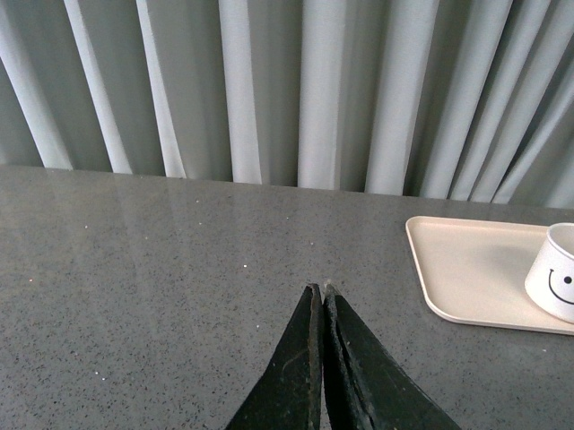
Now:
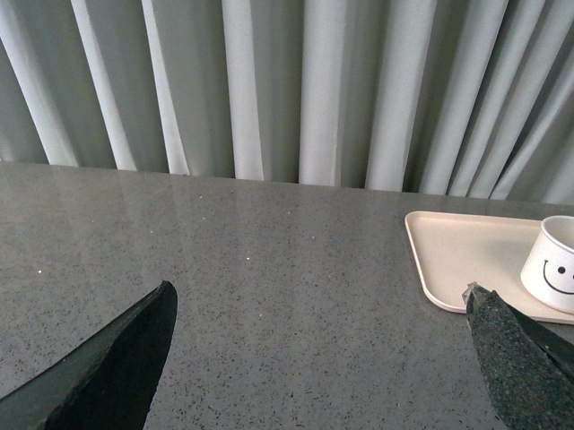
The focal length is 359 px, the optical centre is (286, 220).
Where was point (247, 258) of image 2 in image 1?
[245, 265]
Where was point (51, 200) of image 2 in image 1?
[44, 204]
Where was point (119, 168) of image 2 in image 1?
[114, 171]
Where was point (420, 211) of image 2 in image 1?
[421, 216]
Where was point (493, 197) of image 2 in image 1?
[495, 201]
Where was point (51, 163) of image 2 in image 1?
[45, 165]
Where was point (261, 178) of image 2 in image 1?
[259, 181]
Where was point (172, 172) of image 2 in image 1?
[168, 174]
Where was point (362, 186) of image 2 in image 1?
[362, 189]
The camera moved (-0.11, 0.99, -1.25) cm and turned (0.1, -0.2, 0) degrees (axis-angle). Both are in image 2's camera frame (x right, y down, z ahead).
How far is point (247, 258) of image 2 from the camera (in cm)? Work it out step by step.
In image 1: (245, 265)
Lens distortion: small
With the camera's turn undone = (245, 265) rotated by (-0.1, 0.2, 0) degrees = (246, 266)
Disparity in y = 266 - 258 = 8 px, too small to triangulate
Estimated depth ~ 49.4 cm
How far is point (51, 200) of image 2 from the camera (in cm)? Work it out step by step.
In image 1: (44, 204)
Lens distortion: small
With the camera's turn undone = (44, 204) rotated by (-0.1, 0.2, 0) degrees = (46, 205)
Disparity in x = 46 - 51 = -5 px, too small to triangulate
Estimated depth ~ 63.0 cm
